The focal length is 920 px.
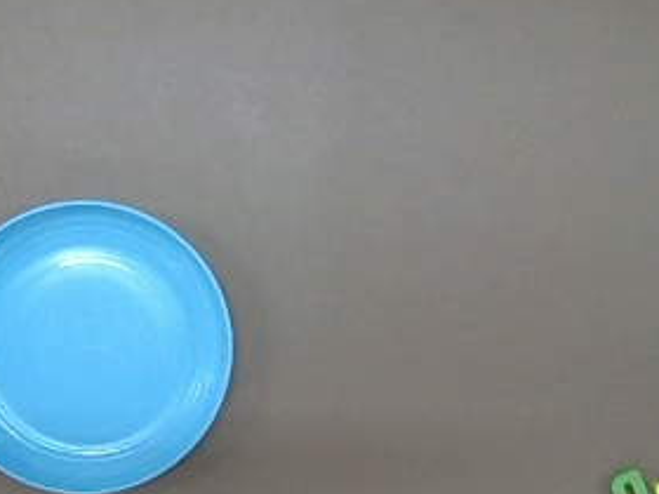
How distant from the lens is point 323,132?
0.643m

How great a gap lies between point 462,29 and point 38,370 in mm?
380

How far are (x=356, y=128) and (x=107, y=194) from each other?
180 millimetres

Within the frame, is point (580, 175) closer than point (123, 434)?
No

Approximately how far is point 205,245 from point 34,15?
0.199m

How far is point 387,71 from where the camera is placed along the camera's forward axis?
2.129ft

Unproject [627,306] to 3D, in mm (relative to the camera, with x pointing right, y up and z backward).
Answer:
(212, -43, -676)

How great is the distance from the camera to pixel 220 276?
633 mm

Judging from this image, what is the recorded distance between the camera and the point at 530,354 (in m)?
0.666

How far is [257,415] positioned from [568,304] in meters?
0.235

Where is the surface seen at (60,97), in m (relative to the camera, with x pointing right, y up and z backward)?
(-0.186, 0.103, -0.615)

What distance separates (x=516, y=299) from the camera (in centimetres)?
66.4

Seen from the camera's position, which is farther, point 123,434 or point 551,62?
point 551,62

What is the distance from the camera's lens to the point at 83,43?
0.617 metres

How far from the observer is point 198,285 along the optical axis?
0.618m

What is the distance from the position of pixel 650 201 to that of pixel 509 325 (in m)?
0.136

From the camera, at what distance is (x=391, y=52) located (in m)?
0.649

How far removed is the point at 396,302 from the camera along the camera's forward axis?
65.2cm

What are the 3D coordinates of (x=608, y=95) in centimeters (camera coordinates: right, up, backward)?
(19.8, 10.9, -67.3)

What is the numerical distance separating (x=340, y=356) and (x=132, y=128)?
0.706 feet

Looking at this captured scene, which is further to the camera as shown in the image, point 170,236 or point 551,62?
point 551,62
